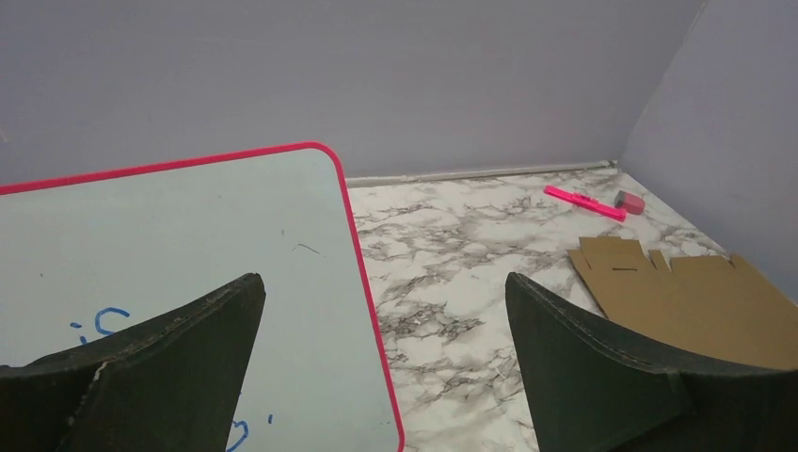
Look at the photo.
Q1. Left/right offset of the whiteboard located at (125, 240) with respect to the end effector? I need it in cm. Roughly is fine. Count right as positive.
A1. -18

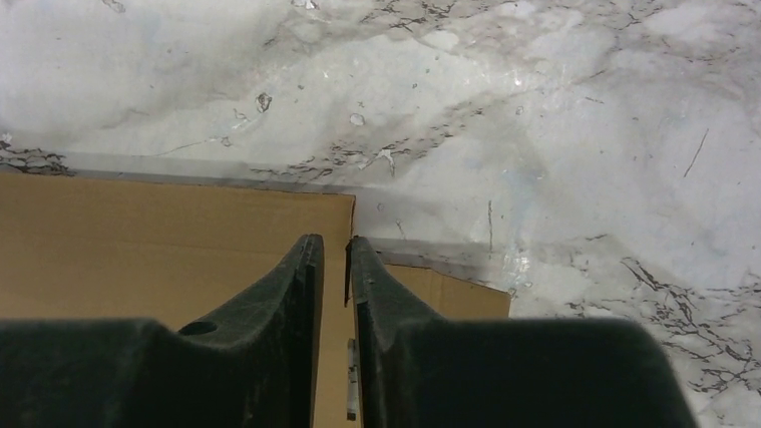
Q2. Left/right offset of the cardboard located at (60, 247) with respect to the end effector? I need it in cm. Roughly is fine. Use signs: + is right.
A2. -14

